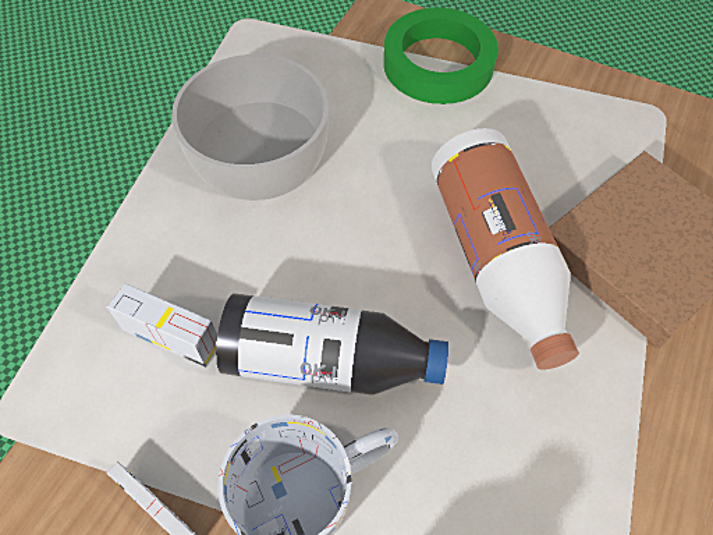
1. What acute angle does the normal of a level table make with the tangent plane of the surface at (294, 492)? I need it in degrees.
90
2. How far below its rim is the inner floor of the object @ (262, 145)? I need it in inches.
2
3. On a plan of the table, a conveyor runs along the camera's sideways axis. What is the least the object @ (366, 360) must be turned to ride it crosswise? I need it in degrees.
82
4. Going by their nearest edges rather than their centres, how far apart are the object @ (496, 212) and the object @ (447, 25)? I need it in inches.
4
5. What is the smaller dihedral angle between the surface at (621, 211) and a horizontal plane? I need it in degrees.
0
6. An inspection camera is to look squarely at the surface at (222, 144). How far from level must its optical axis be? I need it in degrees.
90
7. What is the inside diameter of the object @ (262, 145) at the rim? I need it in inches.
5
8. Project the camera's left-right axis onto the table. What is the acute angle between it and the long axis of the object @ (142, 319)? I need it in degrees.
24
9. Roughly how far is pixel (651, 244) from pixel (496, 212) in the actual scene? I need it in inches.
5
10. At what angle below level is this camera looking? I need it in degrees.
59
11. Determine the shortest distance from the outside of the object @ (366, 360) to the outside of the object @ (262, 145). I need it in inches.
4
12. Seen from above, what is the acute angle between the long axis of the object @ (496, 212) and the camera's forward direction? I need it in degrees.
14
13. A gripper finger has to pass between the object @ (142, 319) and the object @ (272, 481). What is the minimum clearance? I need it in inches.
3
